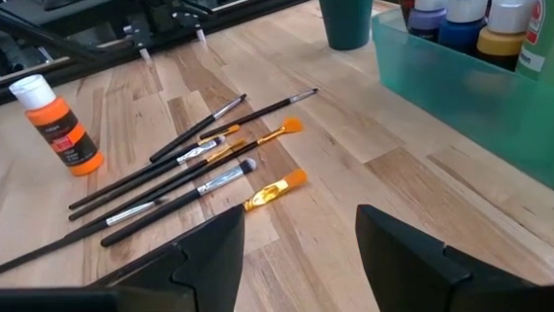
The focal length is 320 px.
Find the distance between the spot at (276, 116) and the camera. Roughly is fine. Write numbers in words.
thirty-four centimetres

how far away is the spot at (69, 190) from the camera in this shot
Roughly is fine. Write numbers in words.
thirty-one centimetres

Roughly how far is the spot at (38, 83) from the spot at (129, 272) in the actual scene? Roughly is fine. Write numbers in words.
nineteen centimetres

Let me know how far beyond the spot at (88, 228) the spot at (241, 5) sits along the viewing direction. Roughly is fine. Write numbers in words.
thirty-eight centimetres

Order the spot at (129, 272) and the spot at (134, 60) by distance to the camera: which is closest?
the spot at (129, 272)

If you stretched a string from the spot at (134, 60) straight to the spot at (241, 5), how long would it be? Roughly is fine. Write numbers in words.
twenty-three centimetres

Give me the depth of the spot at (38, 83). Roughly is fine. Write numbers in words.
twenty-eight centimetres

